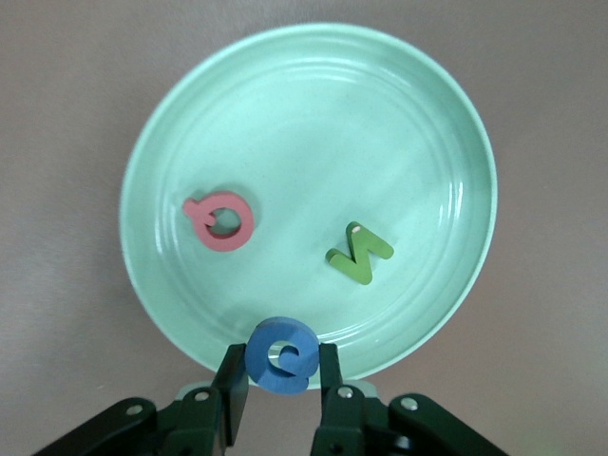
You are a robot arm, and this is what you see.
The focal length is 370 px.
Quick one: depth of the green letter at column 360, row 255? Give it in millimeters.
216 millimeters
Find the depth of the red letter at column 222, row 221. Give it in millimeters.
201 millimeters
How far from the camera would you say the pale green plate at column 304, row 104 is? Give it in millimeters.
188 millimeters
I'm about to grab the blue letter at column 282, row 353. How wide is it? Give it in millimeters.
30 millimeters
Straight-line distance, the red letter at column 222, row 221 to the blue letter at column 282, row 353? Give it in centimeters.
8.5 centimeters
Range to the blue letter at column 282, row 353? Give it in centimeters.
14.5 centimeters
